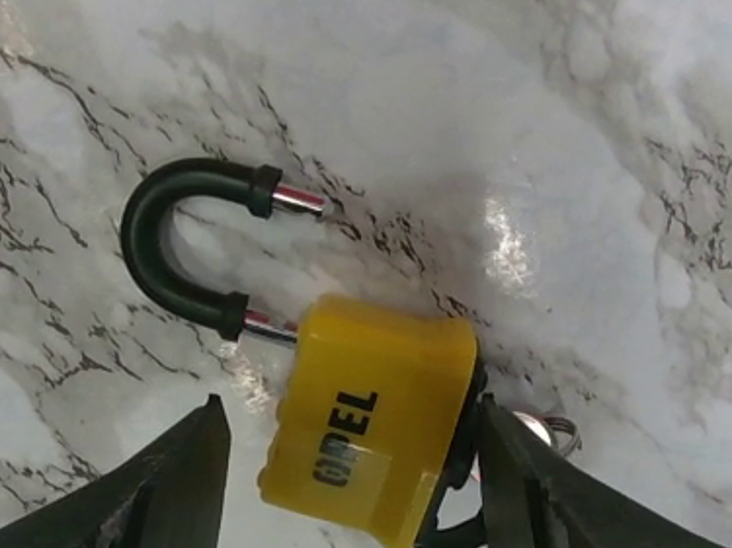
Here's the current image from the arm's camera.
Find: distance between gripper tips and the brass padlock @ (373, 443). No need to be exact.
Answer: 6 mm
